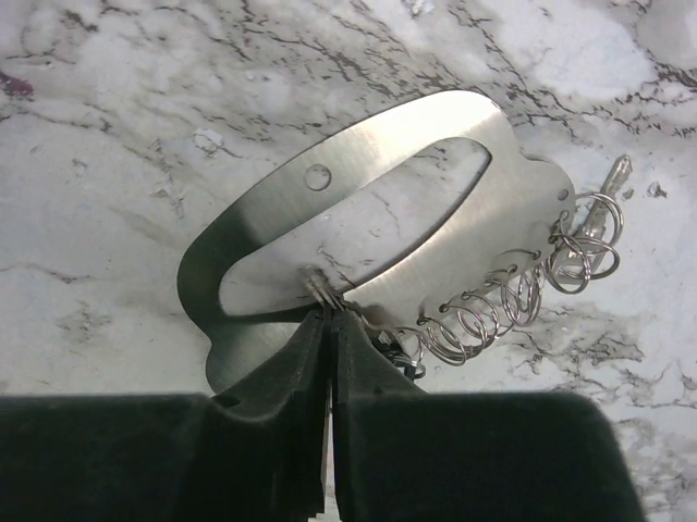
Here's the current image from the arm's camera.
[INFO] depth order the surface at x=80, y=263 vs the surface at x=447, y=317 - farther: the surface at x=447, y=317
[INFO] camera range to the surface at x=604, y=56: 13.3 centimetres
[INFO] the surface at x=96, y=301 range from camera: 13.5 centimetres
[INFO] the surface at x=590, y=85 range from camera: 13.7 centimetres
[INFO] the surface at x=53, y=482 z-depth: 2.9 centimetres
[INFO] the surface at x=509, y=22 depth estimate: 12.2 centimetres
